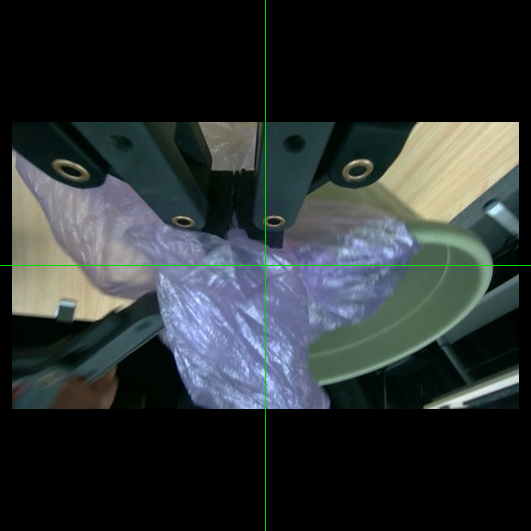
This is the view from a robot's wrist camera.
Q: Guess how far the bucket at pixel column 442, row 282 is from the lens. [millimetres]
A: 227 millimetres
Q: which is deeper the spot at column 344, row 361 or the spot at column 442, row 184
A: The spot at column 442, row 184
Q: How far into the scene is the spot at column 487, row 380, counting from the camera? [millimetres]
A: 1233 millimetres
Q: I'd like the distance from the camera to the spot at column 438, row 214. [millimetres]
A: 412 millimetres
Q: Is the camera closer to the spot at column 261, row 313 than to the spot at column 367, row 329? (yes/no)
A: Yes
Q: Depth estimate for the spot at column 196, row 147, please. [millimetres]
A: 75 millimetres
